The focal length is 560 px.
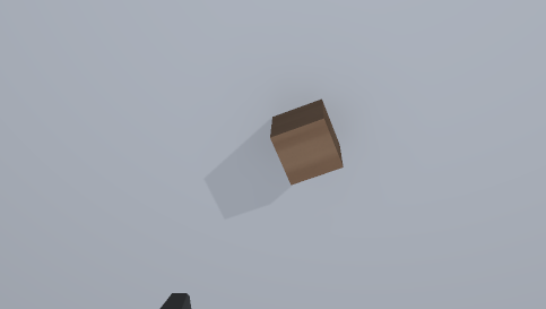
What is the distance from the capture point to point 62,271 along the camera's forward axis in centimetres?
26.6

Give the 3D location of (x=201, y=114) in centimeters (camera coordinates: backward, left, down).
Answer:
(-23.0, 2.9, -1.6)

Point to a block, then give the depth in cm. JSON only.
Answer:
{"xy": [305, 142], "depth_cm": 20.9}

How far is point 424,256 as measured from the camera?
0.255 metres

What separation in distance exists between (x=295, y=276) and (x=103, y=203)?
93 mm

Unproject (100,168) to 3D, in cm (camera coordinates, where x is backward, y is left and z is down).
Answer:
(-24.2, 7.3, 0.6)

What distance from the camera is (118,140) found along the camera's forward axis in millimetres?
236

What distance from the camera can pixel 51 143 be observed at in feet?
0.781

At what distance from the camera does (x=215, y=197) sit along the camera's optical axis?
24.6 centimetres

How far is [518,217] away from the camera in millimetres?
244

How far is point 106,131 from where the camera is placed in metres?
0.235

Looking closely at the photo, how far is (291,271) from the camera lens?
26.1 cm
